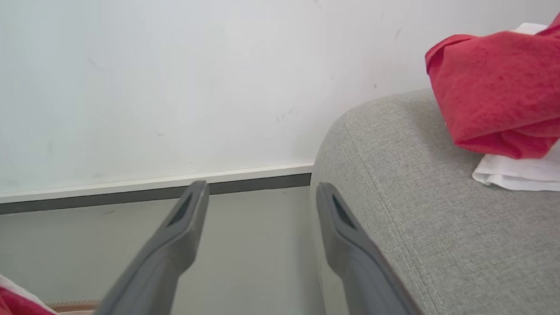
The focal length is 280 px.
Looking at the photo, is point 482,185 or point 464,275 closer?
point 464,275

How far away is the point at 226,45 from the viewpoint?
0.528m

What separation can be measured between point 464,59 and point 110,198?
81.3cm

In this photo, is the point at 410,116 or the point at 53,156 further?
the point at 53,156

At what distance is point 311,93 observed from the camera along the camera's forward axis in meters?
0.591

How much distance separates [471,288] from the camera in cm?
15.2

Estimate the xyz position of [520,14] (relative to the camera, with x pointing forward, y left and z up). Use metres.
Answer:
(0.522, -0.446, 0.266)

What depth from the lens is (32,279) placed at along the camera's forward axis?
0.552 meters

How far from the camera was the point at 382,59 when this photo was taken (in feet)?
1.836

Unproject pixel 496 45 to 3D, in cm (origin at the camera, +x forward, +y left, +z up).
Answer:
(19.3, -14.6, 7.6)

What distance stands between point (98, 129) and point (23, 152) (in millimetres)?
223

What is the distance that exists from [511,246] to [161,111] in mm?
608

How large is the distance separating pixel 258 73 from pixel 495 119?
443 mm

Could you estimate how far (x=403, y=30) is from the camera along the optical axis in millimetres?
531

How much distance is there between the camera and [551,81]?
15.8 centimetres

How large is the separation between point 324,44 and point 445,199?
1.369 feet

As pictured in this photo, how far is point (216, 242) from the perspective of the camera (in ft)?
1.986

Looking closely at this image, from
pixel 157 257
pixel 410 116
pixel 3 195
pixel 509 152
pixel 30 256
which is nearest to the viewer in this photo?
pixel 157 257

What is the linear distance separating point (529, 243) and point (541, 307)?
1.52 inches

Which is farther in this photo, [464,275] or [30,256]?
[30,256]

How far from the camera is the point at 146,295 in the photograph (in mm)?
61

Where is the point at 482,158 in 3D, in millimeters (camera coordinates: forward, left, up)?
(218, -156, -1)

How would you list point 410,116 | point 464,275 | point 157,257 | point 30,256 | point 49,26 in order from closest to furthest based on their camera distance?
point 157,257, point 464,275, point 410,116, point 49,26, point 30,256
